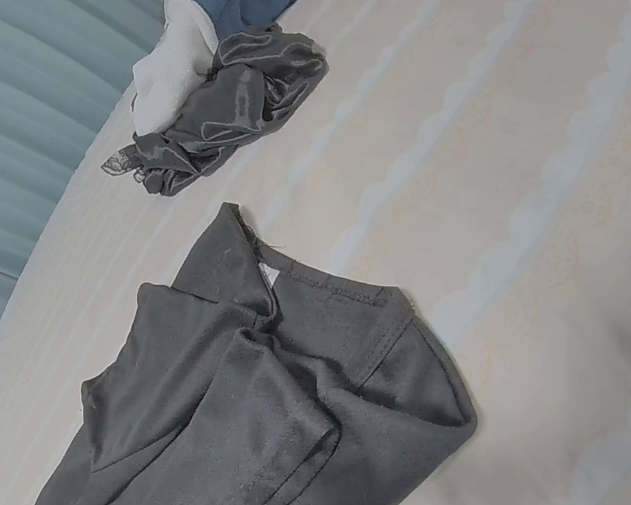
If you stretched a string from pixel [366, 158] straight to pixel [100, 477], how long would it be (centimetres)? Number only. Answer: 29.5
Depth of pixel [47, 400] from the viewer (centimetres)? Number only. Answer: 36.6
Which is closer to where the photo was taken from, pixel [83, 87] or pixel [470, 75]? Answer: pixel [470, 75]
